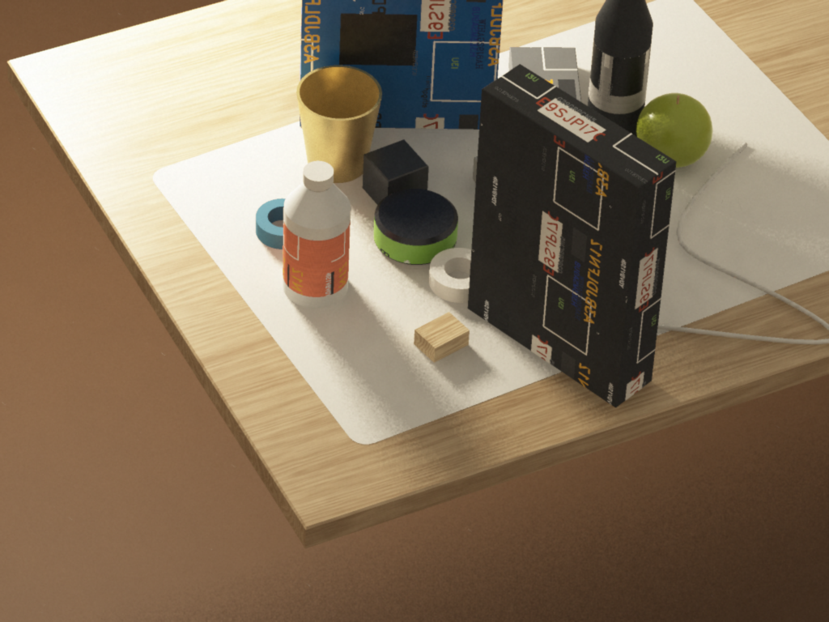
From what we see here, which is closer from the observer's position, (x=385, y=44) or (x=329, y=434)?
(x=329, y=434)

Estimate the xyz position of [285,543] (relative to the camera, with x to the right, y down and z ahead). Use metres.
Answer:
(-0.150, 0.269, 4.406)

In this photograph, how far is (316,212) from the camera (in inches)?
146.02

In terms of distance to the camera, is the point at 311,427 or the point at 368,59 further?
the point at 368,59

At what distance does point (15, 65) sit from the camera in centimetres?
404.1

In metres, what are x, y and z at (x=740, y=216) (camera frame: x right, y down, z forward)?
(0.335, -0.097, 3.908)

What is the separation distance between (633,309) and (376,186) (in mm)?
384

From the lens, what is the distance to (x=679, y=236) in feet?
12.714

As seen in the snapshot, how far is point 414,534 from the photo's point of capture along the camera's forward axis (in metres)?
4.423

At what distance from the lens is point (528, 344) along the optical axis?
3.748m

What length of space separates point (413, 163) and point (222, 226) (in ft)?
0.674

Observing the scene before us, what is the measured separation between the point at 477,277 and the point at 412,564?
718 millimetres

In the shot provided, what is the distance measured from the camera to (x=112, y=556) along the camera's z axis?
4.381 meters

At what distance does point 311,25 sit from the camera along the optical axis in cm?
389.0

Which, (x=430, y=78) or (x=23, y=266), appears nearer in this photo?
(x=430, y=78)

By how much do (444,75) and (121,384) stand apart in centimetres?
82.2

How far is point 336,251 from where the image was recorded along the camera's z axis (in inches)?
147.29
